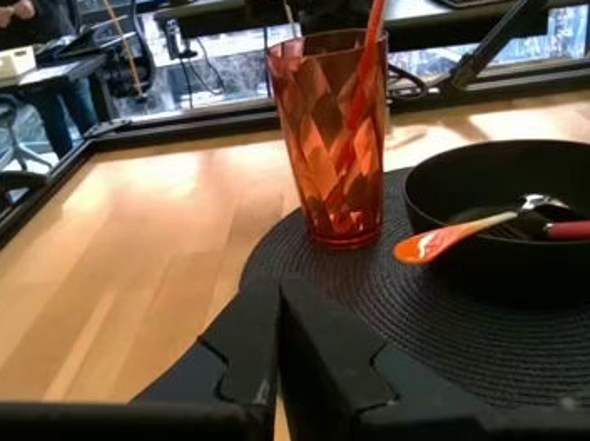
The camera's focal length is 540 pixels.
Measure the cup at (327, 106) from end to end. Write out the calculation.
Real span ≈ 17.9 cm
Endpoints: (327, 32), (327, 246)
Span in pixels = 246 - 32 = 214 px
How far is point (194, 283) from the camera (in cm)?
45.9
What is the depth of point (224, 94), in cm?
337.0
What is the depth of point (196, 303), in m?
0.43
